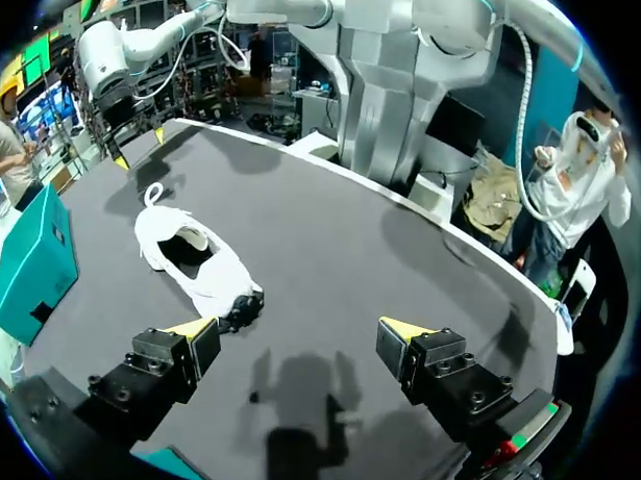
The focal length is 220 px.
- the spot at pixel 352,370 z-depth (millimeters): 252
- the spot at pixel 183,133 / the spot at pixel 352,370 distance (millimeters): 896
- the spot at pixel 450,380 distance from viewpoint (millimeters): 51
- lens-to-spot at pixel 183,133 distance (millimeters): 650
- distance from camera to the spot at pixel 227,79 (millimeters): 2187
